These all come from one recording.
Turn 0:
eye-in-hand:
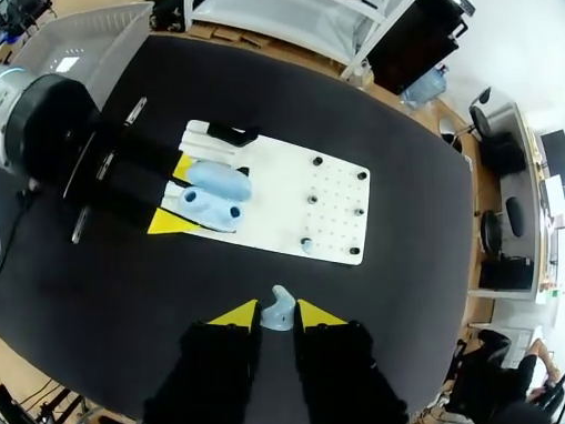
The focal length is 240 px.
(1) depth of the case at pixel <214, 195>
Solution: Approx. 16.1 cm
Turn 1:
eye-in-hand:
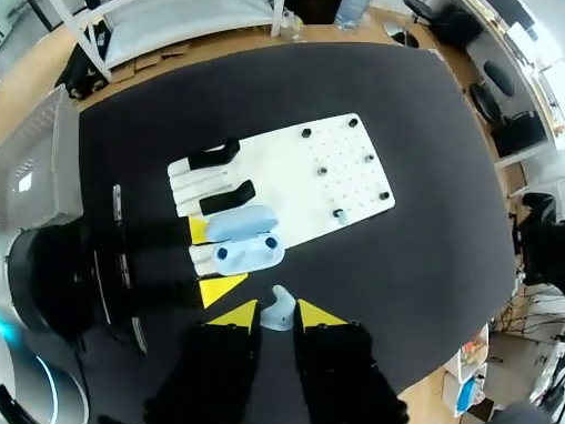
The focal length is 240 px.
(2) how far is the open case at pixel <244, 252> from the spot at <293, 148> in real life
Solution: Approx. 20.5 cm
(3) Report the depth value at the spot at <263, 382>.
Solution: Approx. 26.8 cm
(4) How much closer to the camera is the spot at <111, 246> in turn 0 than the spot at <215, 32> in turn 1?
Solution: 93.3 cm
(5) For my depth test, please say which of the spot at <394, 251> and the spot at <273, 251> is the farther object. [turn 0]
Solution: The spot at <394, 251>
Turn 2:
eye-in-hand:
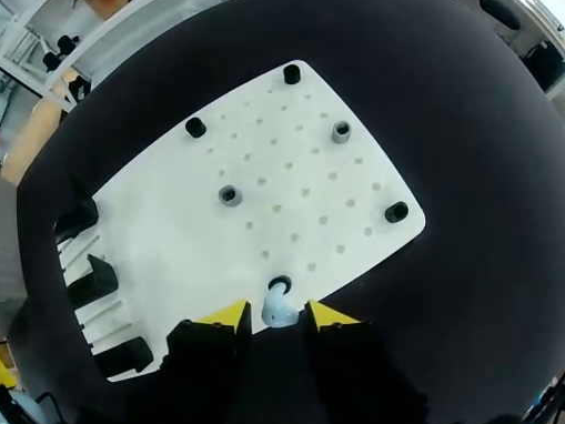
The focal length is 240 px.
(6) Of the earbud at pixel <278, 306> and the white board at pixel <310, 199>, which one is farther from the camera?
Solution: The white board
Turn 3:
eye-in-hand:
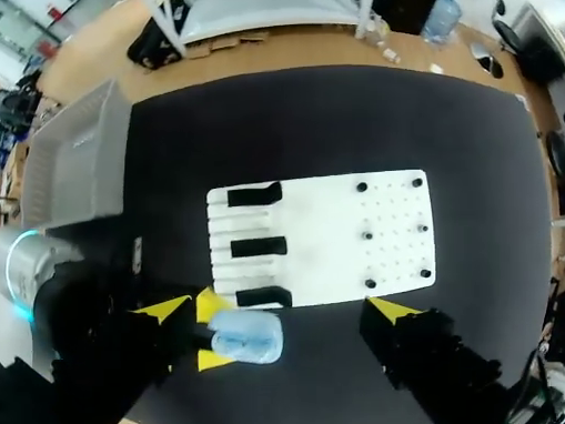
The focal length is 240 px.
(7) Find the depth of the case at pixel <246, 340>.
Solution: Approx. 13.6 cm
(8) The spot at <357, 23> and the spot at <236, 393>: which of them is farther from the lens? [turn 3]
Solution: The spot at <357, 23>
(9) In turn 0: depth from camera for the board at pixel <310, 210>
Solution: Approx. 33.2 cm
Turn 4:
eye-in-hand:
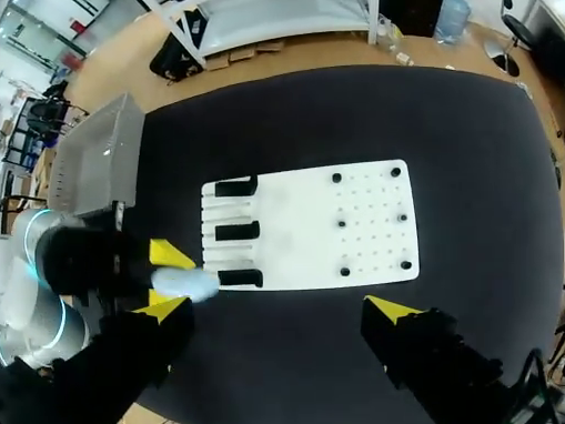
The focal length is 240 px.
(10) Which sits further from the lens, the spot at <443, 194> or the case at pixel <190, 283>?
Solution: The spot at <443, 194>
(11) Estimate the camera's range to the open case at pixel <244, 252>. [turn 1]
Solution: Approx. 15.4 cm
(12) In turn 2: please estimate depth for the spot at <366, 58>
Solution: Approx. 16.6 cm
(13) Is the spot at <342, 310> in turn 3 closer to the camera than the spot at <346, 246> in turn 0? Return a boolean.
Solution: True
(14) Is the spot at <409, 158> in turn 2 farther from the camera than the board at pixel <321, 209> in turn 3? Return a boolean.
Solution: False
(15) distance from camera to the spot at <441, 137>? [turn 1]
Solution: Approx. 37.1 cm
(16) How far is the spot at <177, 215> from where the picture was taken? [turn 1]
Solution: Approx. 28.9 cm
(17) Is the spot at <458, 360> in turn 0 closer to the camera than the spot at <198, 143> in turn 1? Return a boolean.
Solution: False
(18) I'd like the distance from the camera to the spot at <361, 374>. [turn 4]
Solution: Approx. 25.6 cm
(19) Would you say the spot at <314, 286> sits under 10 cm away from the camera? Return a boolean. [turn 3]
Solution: False
